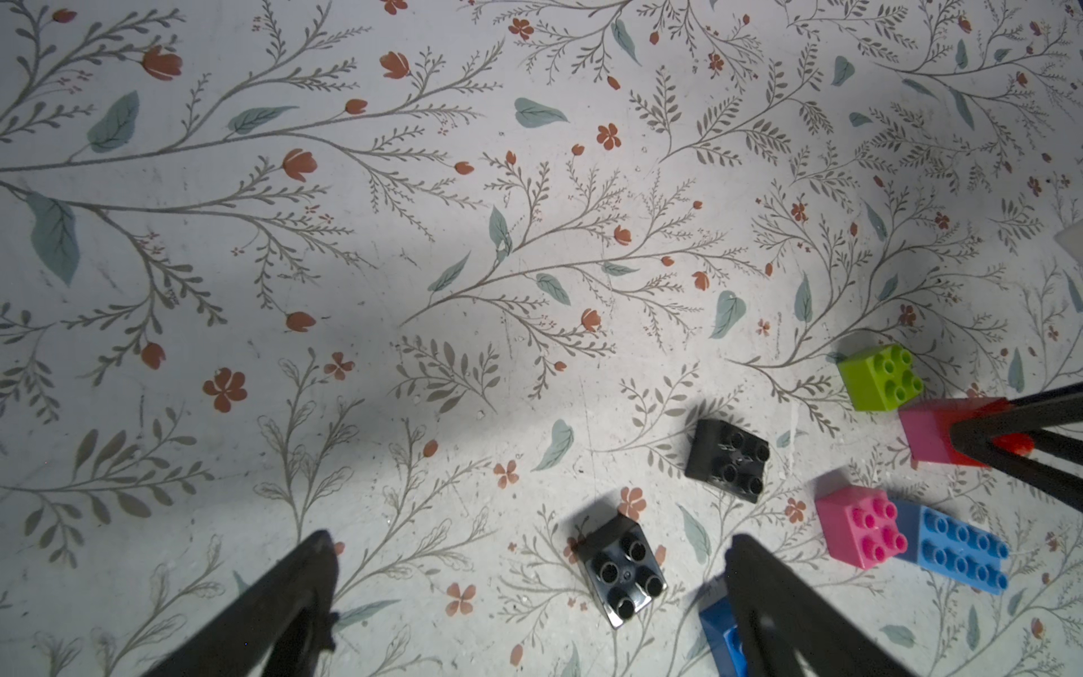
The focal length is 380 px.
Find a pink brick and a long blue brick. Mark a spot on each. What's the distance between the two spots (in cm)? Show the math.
Pink brick: at (855, 511), depth ≈ 21.1 cm
Long blue brick: at (953, 548), depth ≈ 22.3 cm
Offset in the image plane ≈ 7.3 cm
Depth offset = 22.3 - 21.1 = 1.2 cm
Total distance = sqrt(offset in the image plane^2 + depth offset^2) = sqrt(7.3^2 + 1.2^2) = 7.4 cm
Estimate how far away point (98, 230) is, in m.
0.163
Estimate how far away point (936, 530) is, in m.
0.217
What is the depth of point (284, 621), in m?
0.071
